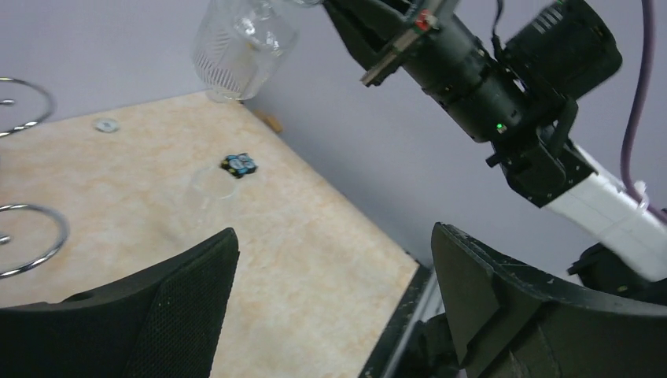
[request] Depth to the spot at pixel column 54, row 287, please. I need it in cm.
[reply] 44.9 cm
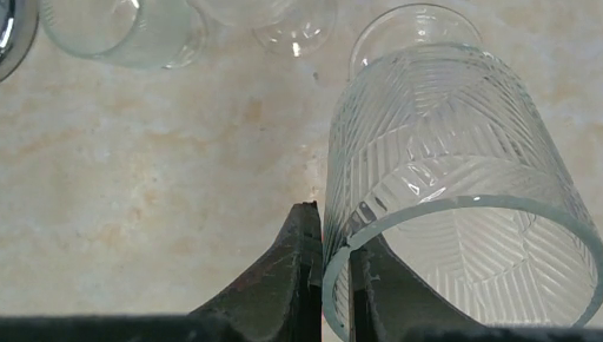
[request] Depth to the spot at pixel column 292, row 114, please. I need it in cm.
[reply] 40.6 cm
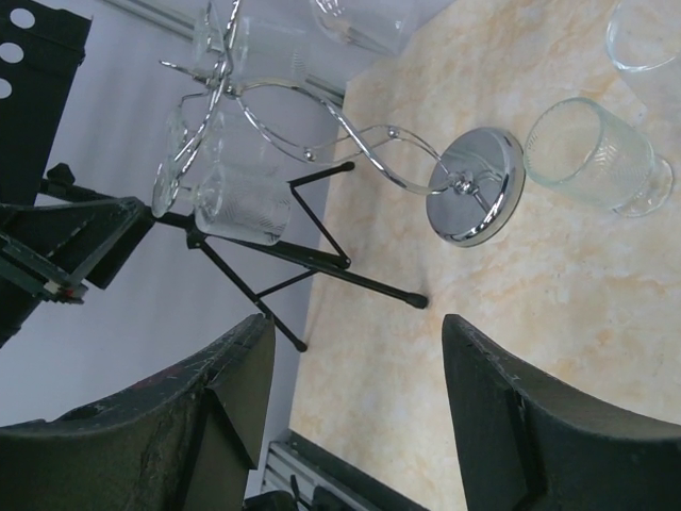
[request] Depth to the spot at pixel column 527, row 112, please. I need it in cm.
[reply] 51.5 cm
